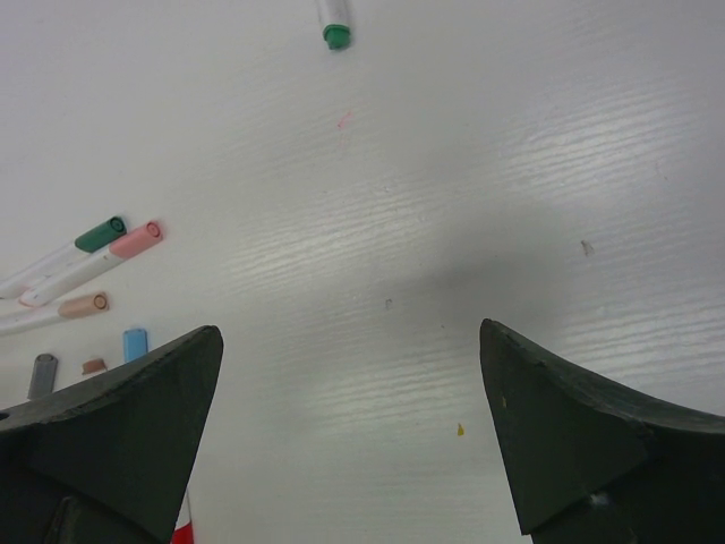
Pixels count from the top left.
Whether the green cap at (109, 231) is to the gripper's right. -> no
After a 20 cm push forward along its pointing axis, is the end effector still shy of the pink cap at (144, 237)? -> no
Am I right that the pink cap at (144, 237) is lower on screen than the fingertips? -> no
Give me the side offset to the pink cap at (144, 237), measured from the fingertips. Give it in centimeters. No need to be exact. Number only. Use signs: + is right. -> -12
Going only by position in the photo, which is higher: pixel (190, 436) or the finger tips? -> the finger tips
